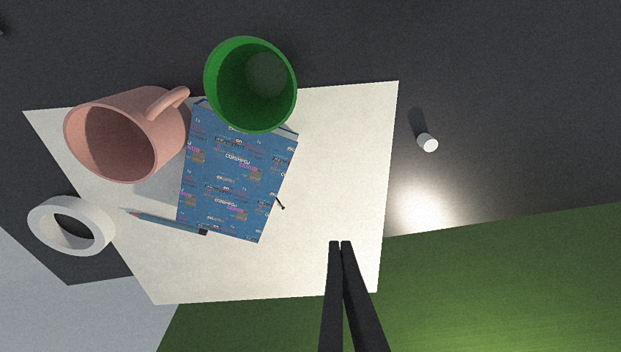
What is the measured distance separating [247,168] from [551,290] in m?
0.81

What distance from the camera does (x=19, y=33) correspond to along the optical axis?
25.8 cm

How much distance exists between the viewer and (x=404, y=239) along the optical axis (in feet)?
2.71

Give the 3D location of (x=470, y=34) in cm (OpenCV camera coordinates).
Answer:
(17.9, -15.9, 26.5)

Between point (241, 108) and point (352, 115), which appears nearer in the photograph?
point (241, 108)

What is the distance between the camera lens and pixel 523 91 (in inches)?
11.67

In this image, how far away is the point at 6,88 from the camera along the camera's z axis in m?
0.29

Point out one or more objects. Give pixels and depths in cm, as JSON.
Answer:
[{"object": "cap", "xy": [427, 142], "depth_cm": 30.4}, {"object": "book", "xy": [231, 175], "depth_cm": 31.4}, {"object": "mug", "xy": [123, 138], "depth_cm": 28.9}, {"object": "pen", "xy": [169, 223], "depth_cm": 38.1}, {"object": "cup", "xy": [250, 84], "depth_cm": 28.2}]

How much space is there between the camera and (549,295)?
0.59 meters

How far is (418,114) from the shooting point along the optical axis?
30.9cm

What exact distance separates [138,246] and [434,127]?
0.52 metres

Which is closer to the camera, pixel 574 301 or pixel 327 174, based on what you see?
pixel 327 174

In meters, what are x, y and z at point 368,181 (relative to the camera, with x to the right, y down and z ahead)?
(0.088, 0.008, 0.357)

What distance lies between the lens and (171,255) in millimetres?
430

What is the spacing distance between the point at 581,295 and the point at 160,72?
98.1 centimetres

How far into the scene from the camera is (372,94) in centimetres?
29.3

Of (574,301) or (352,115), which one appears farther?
(574,301)

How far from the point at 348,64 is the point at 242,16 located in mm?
126
